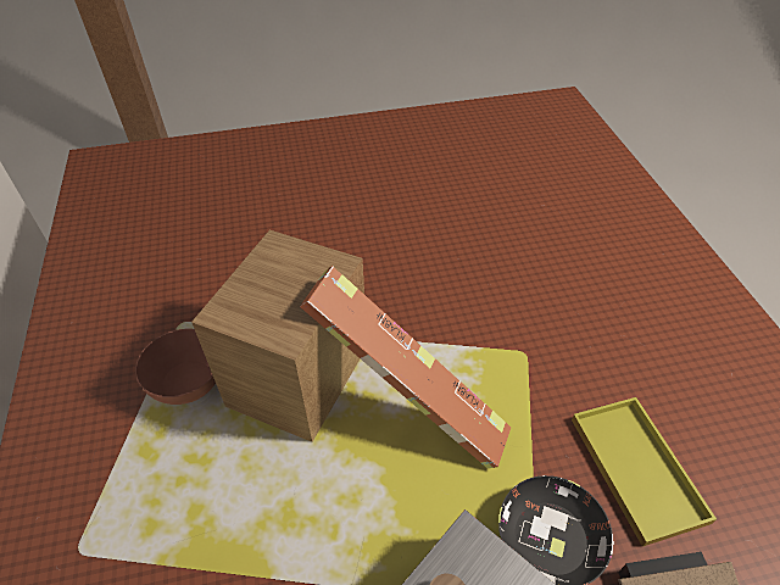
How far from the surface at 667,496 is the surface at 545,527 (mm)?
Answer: 129
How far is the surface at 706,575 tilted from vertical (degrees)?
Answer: 71
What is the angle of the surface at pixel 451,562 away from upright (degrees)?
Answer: 90
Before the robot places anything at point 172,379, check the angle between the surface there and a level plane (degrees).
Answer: 1
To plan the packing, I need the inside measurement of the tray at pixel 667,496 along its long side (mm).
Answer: 134
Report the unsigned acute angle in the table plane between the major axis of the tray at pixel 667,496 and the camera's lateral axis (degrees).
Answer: 74
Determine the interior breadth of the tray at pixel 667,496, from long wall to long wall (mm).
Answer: 69
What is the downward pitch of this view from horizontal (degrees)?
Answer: 48
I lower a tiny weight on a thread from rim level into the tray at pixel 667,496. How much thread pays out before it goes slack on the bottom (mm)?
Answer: 10
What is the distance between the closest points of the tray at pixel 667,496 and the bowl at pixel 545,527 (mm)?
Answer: 32
